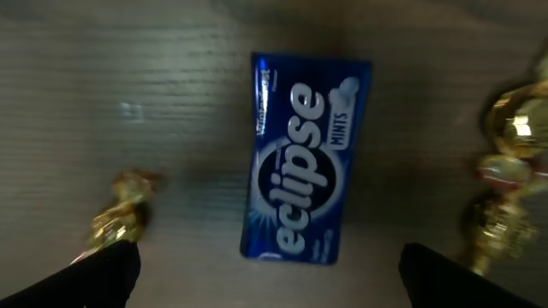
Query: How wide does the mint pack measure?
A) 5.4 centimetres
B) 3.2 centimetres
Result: B)
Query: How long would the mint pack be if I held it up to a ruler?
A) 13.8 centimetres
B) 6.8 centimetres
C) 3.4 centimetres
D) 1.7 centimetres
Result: B)
